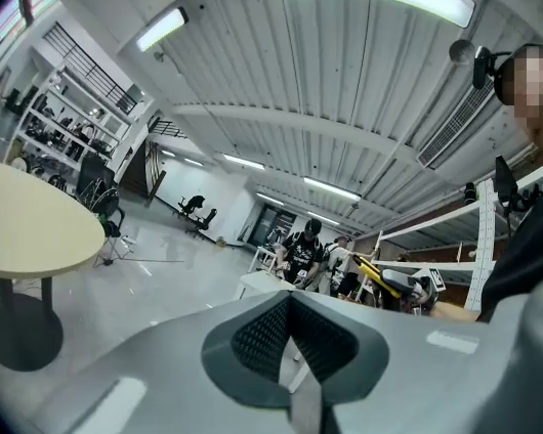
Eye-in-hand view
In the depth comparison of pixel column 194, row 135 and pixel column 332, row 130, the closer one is pixel column 332, row 130.
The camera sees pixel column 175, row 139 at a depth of 5.6 m.
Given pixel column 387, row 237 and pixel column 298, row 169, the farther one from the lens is pixel column 298, row 169.
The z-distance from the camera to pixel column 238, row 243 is 6.0 m.
